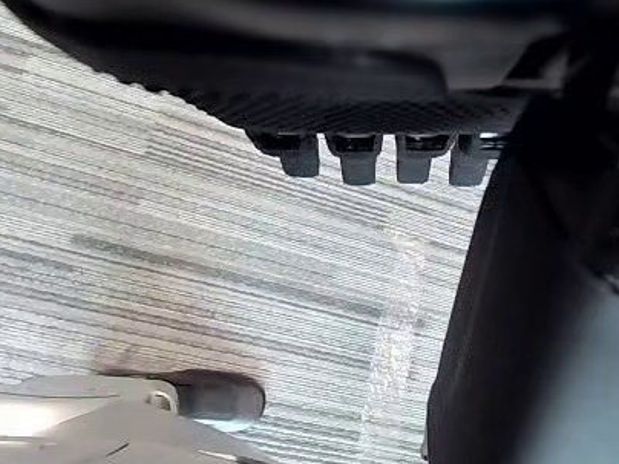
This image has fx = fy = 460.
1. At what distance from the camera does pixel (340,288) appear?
56.6 cm
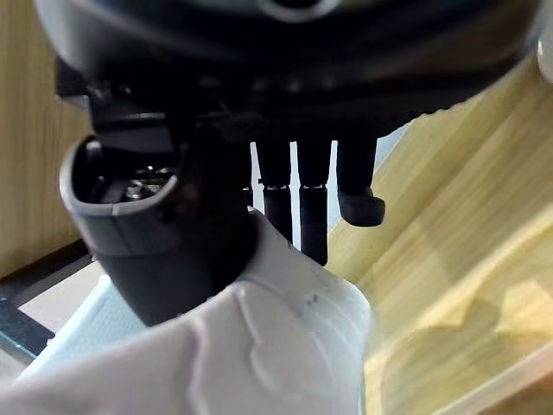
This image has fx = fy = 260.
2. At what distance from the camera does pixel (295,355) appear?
6.1 cm
